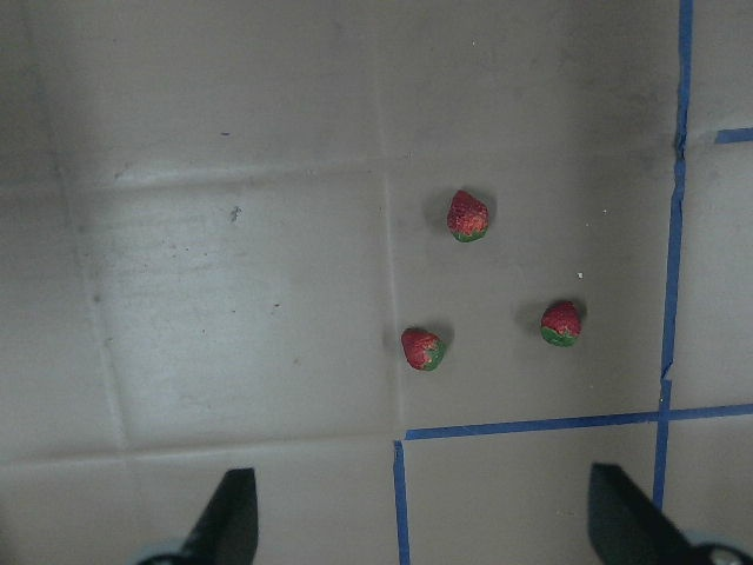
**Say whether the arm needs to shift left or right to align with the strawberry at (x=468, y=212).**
right

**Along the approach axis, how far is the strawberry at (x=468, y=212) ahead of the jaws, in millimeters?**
259 millimeters

